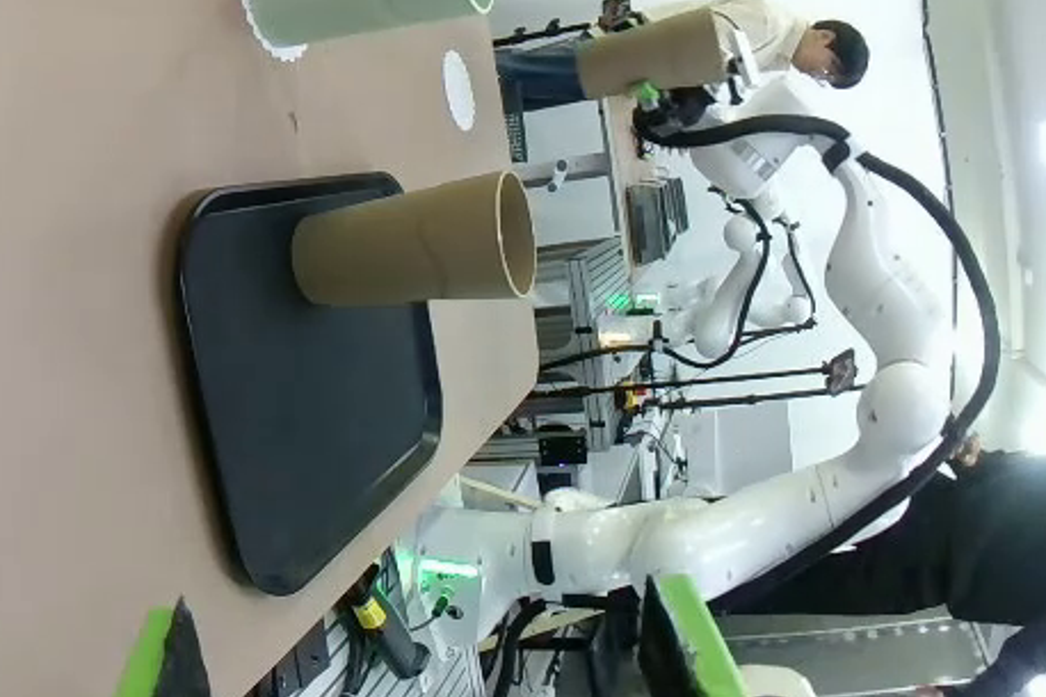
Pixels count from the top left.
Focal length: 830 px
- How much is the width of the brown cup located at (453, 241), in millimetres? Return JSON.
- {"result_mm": 71}
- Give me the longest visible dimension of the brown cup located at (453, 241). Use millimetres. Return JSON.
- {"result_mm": 171}
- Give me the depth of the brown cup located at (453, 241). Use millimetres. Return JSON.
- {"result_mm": 519}
